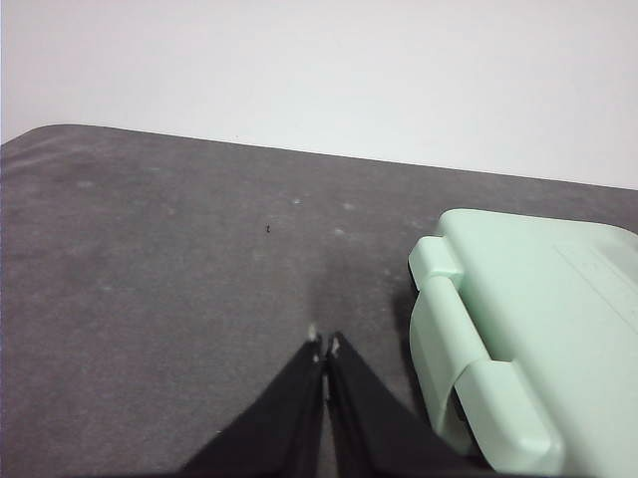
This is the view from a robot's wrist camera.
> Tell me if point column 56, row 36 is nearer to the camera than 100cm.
yes
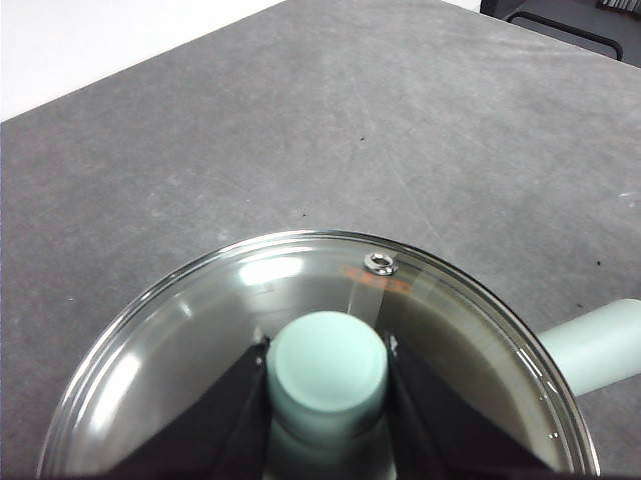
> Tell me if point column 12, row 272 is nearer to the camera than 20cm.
no
